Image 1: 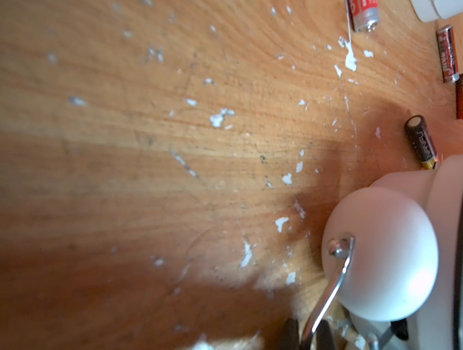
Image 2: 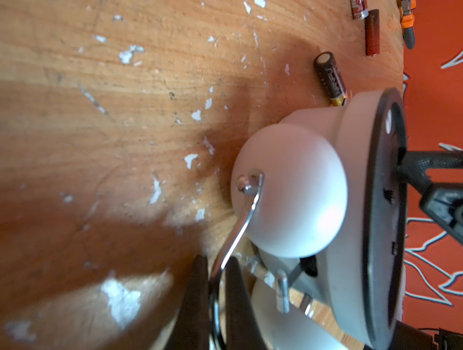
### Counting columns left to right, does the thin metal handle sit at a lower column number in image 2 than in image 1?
yes

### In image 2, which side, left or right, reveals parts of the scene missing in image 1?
right

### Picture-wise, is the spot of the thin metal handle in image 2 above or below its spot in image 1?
above

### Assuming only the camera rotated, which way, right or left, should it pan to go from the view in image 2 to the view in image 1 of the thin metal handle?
left

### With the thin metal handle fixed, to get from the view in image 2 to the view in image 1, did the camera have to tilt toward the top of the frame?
yes

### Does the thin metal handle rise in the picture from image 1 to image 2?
yes

